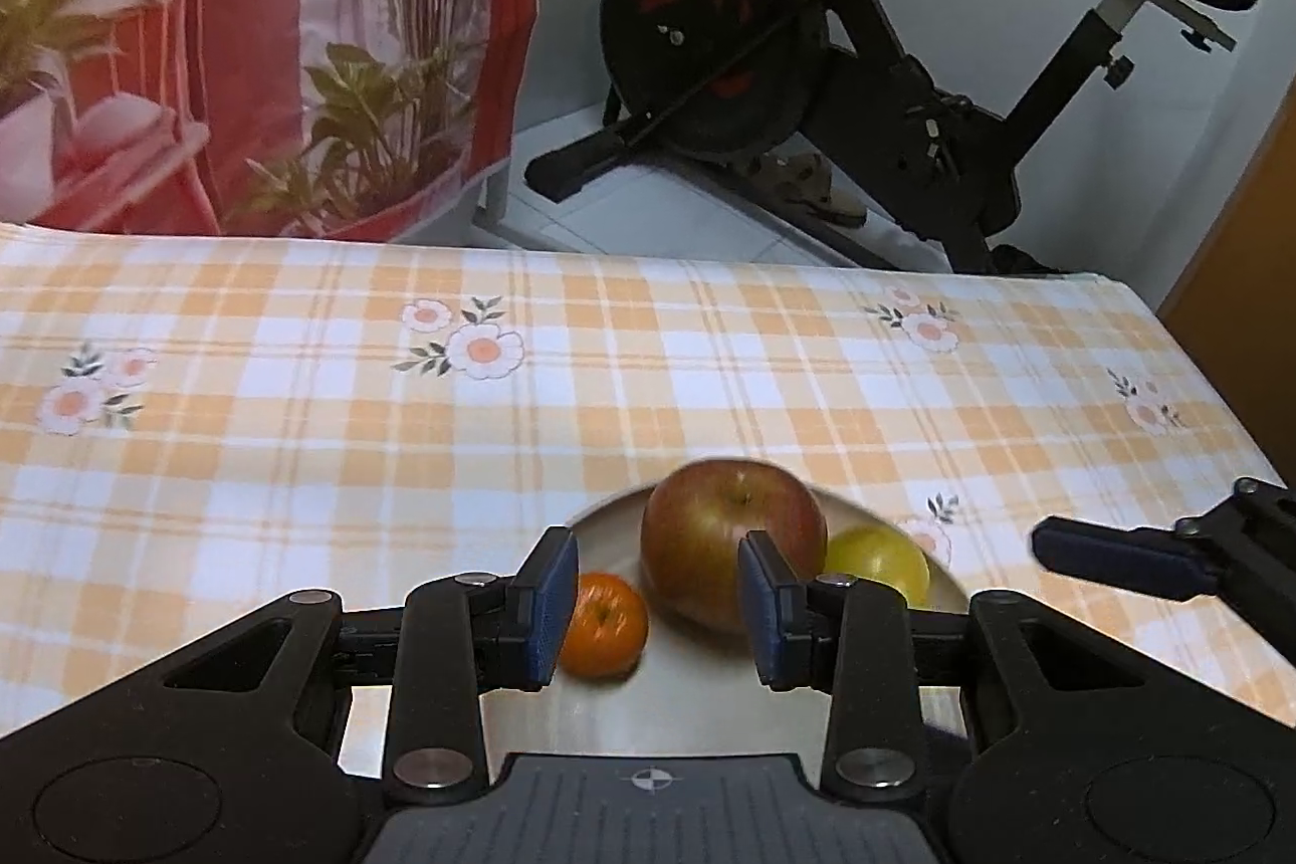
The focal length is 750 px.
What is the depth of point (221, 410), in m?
0.302
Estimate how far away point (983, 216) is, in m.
1.133
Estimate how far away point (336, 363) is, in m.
0.336
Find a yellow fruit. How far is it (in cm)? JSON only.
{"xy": [878, 552], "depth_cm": 26.0}
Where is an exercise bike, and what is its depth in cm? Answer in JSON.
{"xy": [721, 57], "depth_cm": 123.9}
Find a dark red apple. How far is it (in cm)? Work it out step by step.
Pixel: (705, 506)
Edges: (652, 592), (800, 482)
Size in the image = √((800 - 652)² + (592 - 482)²) = 184 px
True size ≈ 6.5 cm
Distance = focal length × true size / size in the image = 750 × 6.5 / 184 = 26.5 cm
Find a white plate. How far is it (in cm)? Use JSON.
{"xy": [694, 692], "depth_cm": 25.3}
